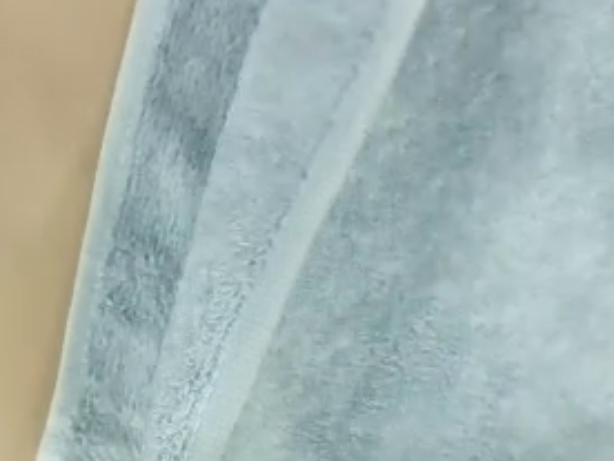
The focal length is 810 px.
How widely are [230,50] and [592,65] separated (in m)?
0.095

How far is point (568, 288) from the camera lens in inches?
8.44

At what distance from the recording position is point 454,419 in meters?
0.215

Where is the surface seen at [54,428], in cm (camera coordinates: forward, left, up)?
(20.6, 6.8, -5.3)

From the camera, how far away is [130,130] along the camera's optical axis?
0.194 m

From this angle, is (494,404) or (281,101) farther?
(494,404)

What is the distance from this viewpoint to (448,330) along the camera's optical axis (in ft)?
0.692

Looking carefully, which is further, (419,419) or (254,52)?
(419,419)

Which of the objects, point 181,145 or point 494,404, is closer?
point 181,145

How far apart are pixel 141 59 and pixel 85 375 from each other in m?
0.083

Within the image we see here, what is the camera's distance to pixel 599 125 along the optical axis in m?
0.207

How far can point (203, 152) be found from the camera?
195 millimetres

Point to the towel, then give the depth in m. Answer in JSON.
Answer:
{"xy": [421, 239], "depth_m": 0.206}

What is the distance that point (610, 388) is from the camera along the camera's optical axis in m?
0.222

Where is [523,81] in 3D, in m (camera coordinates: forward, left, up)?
(0.203, -0.056, 0.039)

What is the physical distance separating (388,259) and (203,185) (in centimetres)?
5.0

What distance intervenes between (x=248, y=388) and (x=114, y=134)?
0.073m

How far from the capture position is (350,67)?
0.195m
